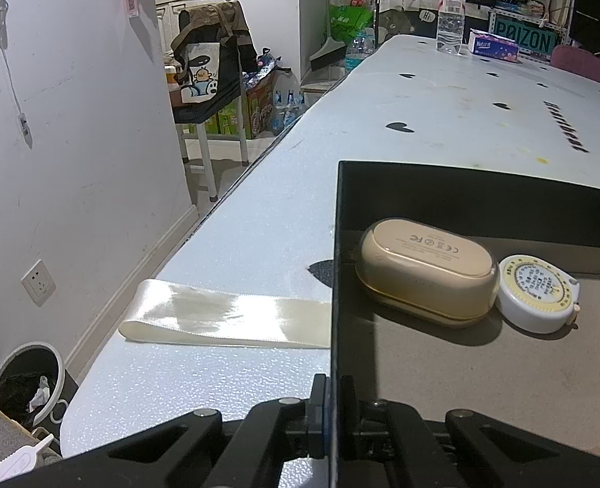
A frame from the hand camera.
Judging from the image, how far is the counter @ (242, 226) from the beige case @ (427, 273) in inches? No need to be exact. 6 inches
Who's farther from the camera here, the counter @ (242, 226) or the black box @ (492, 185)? The counter
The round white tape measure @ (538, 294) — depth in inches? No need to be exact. 7 inches
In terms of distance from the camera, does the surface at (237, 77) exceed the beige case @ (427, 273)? Yes
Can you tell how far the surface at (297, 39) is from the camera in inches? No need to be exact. 77 inches
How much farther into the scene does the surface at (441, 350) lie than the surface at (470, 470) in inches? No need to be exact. 4 inches
